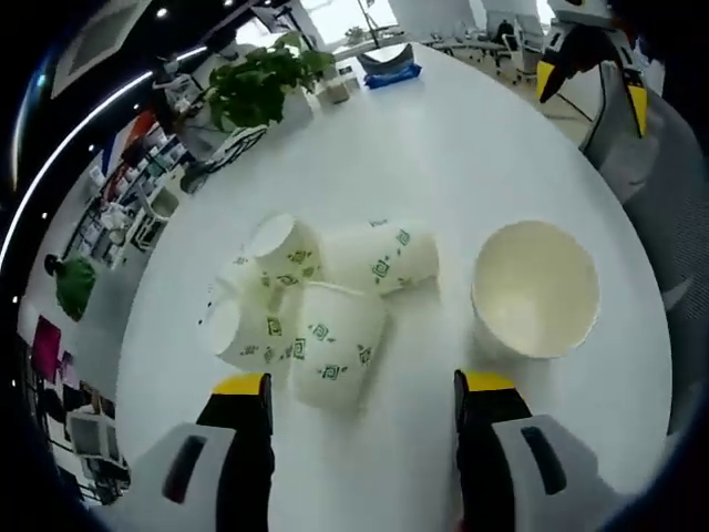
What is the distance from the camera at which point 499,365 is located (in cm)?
14.5

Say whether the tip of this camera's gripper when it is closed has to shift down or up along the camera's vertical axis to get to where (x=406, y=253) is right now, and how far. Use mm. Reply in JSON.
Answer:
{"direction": "up", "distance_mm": 60}

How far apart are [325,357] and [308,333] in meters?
0.020

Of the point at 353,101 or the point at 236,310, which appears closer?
the point at 236,310

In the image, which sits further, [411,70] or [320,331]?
[411,70]

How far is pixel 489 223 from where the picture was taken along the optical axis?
0.683 feet

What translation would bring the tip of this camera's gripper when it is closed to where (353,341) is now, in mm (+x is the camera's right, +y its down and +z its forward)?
(-2, -1, 26)

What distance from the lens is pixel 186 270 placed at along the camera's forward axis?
0.405m

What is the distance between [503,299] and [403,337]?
0.103 m

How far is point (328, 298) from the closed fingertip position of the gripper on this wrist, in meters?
0.047

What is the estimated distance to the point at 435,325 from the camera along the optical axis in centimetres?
18.2

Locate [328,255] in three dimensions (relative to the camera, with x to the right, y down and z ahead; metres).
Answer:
(-0.023, -0.008, 0.171)

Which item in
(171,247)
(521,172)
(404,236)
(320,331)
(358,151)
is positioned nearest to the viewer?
(320,331)

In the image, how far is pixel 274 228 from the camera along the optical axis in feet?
0.624

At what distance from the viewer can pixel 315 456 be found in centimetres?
15.5

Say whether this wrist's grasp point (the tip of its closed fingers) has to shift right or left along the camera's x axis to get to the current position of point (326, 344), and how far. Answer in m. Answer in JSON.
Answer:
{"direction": "left", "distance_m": 0.020}

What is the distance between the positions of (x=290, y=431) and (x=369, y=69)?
80.9 centimetres

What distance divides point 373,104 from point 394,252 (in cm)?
47.7

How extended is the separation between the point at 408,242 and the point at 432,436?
0.150 m

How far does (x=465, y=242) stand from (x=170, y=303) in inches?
21.51

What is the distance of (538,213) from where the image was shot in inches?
7.45

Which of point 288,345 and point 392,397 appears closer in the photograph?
point 392,397

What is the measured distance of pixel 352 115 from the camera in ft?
1.523

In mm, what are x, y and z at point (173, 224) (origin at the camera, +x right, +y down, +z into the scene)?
(-683, -156, 647)

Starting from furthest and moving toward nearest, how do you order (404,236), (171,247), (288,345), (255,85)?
(171,247)
(255,85)
(288,345)
(404,236)

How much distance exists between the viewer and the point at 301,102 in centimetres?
55.0

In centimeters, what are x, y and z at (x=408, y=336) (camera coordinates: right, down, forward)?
(3.9, 5.7, 18.6)
